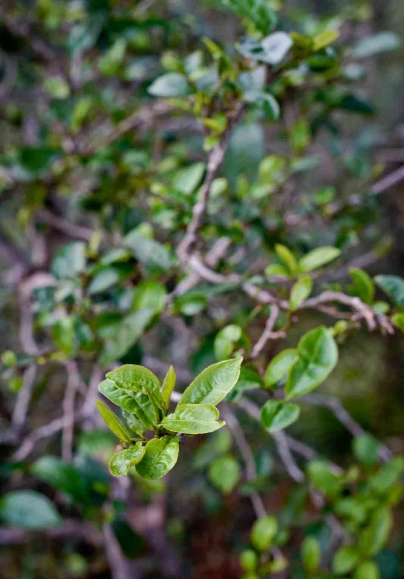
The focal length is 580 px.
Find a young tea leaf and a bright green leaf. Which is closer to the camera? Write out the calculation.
Young tea leaf: pixel (194, 419), depth ≈ 26.7 cm
Bright green leaf: pixel (312, 362), depth ≈ 33.7 cm
Depths: 26.7 < 33.7
Closer to the camera: young tea leaf
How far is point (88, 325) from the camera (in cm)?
46.2
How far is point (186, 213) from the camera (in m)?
0.444
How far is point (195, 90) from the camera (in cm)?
39.1
